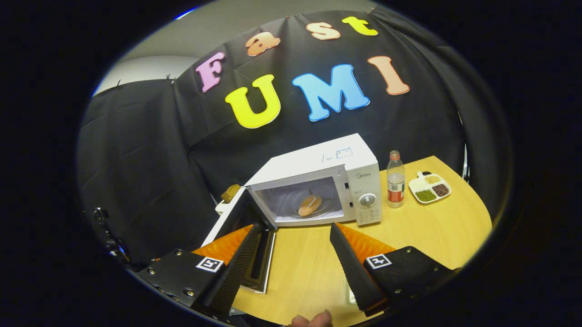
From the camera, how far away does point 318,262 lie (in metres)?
0.323

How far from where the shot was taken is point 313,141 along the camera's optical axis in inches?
28.06

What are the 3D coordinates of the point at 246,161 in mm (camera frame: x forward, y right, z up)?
(849, -272, 32)

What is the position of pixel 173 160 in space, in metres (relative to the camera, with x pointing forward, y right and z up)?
(0.873, -0.951, 0.054)

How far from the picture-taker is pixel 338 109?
0.619 m

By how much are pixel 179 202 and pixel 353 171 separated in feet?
4.072

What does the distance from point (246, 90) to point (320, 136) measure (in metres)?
0.503

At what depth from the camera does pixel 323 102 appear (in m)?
0.626

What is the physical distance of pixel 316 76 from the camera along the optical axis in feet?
1.895

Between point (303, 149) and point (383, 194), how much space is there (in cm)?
40.1

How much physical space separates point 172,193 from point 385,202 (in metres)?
1.401

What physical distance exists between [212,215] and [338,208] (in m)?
0.962

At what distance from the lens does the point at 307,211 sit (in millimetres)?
489

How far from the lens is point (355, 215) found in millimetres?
407

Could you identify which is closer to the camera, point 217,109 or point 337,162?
point 337,162

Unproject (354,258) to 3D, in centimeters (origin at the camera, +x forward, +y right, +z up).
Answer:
(7.3, 4.3, -7.2)

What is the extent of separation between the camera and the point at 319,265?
0.312m

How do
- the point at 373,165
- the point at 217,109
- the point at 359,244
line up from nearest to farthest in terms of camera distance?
the point at 359,244, the point at 373,165, the point at 217,109

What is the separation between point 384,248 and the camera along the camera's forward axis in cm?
7.6

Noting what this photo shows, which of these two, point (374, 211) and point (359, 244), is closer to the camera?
point (359, 244)

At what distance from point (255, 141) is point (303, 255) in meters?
0.674

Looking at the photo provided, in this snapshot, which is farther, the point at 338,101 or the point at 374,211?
the point at 338,101

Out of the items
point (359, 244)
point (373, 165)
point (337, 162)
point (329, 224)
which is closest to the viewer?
point (359, 244)
